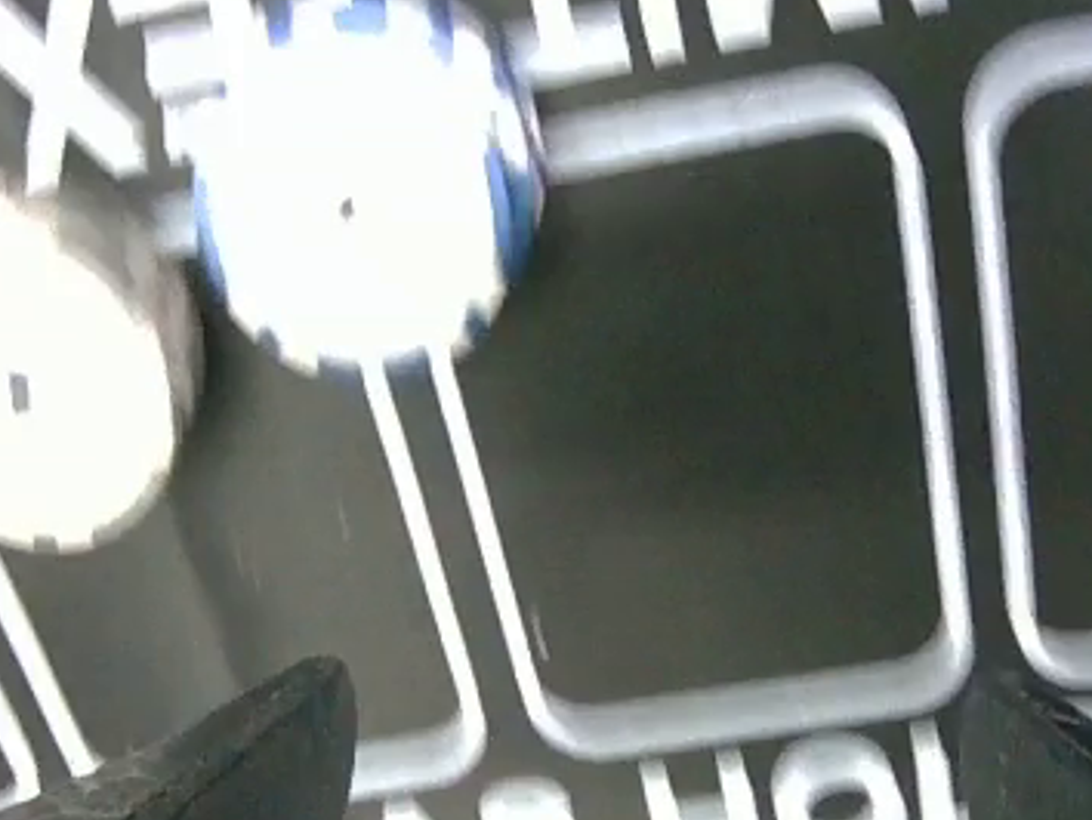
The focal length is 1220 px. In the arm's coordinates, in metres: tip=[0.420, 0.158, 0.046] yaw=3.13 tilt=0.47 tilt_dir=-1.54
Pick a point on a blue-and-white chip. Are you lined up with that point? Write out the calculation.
Blue-and-white chip: at (368, 149)
Spot straight below the gripper: (667, 560)
Error right in the image ≈ -0.036 m
Error up in the image ≈ 0.062 m
Image right, in the arm's axes = (cos(yaw), sin(yaw)) = (cos(3.13), sin(3.13)) = (-1.000, 0.012)
Image up, in the arm's axes = (-sin(yaw), cos(yaw)) = (-0.012, -1.000)
Move = error right × image right + error up × image up = -0.036 × (-1.000, 0.012) + 0.062 × (-0.012, -1.000) = (0.035, -0.062) m
New position = tip + move = (0.420, 0.158) + (0.035, -0.062) = (0.455, 0.096) m
Length of the move = √(0.035² + (-0.062)²) = 0.071 m
Lined up (within 0.02 m)? 0.071 ≥ 0.02, so no
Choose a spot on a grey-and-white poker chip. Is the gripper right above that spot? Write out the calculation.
Grey-and-white poker chip: at (32, 319)
Spot straight below the gripper: (667, 560)
Error right in the image ≈ -0.080 m
Error up in the image ≈ 0.041 m
Image right, in the arm's axes = (cos(yaw), sin(yaw)) = (cos(3.13), sin(3.13)) = (-1.000, 0.012)
Image up, in the arm's axes = (-sin(yaw), cos(yaw)) = (-0.012, -1.000)
Move = error right × image right + error up × image up = -0.080 × (-1.000, 0.012) + 0.041 × (-0.012, -1.000) = (0.080, -0.042) m
New position = tip + move = (0.420, 0.158) + (0.080, -0.042) = (0.500, 0.116) m
Length of the move = √(0.080² + (-0.042)²) = 0.090 m
Lined up (within 0.02 m)? 0.090 ≥ 0.02, so no
